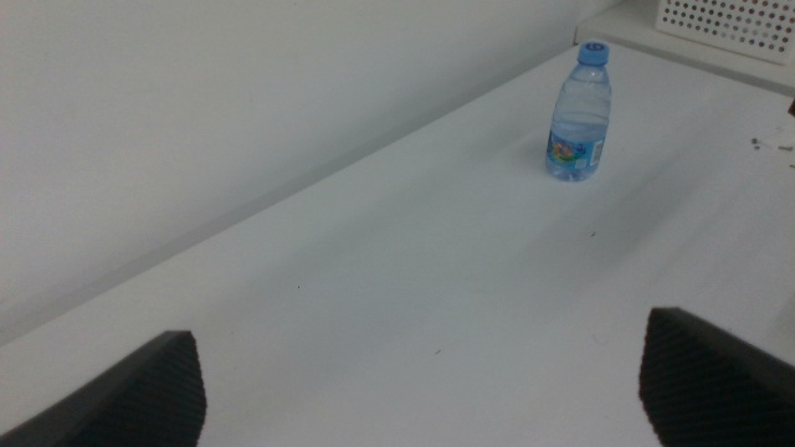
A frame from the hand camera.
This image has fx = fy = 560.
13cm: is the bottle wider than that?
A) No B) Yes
A) No
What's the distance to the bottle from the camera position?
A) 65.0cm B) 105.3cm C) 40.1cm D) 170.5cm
A) 65.0cm
